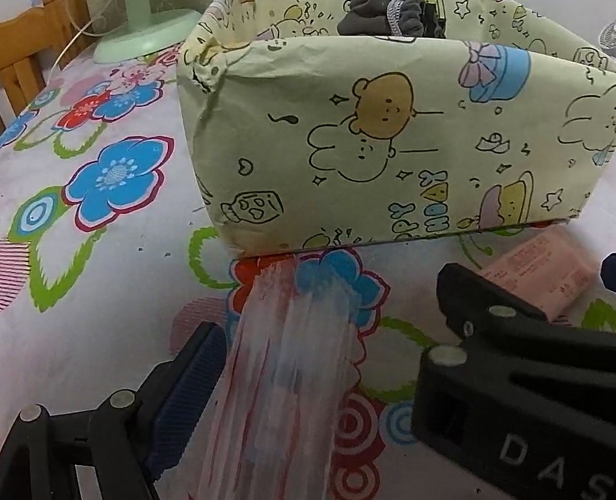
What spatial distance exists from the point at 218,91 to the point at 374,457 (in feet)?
0.419

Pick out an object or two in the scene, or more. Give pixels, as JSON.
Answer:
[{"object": "clear plastic packet", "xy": [279, 406]}]

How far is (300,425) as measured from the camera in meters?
0.113

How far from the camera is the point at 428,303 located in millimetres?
147

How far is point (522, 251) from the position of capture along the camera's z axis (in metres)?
0.150

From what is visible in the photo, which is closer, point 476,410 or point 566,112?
point 476,410

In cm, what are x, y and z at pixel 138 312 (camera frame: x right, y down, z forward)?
(-7.8, 2.9, 14.8)

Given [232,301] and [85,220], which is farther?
[85,220]

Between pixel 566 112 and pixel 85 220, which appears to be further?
pixel 85 220

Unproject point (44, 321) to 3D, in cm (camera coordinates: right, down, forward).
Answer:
(-13.6, 3.8, 14.4)

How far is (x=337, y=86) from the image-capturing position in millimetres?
93

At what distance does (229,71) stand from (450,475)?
0.485ft

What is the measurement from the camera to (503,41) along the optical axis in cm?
18.9

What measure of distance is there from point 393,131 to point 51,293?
183mm

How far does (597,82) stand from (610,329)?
0.387 feet

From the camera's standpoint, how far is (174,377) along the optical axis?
3.45 inches

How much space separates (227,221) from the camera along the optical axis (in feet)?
0.457

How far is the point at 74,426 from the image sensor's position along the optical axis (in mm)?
70
